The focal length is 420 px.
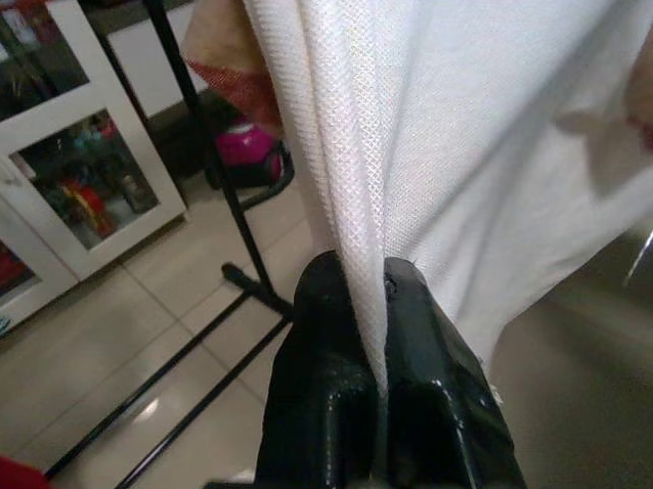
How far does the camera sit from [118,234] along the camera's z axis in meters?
1.101

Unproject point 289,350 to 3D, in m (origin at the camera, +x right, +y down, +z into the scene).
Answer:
(-0.006, 0.017, 0.065)

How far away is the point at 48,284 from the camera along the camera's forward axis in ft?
3.319

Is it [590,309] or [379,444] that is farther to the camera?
[590,309]

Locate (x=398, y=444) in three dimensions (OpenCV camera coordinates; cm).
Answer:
(1.1, 3.0, 6.2)

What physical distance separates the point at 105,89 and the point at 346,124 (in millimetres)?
1084

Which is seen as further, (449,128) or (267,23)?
(449,128)

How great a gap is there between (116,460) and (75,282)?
0.464 meters

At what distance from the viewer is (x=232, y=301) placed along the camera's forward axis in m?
1.012

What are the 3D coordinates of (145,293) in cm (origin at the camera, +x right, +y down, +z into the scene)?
(-46.6, 12.6, 107.2)

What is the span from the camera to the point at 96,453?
83.3 cm

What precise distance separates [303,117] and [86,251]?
1.155m

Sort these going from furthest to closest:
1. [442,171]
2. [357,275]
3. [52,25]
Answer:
[52,25] → [442,171] → [357,275]

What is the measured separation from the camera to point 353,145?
0.061 meters

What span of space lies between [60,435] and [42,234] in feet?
1.458

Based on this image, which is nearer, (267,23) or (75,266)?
(267,23)

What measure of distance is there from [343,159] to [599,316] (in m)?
1.004

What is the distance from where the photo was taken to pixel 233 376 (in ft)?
2.881

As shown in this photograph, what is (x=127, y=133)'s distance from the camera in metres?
1.018

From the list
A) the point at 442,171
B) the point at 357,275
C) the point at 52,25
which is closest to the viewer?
the point at 357,275

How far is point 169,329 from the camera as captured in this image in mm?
983

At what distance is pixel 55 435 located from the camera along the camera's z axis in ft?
2.833
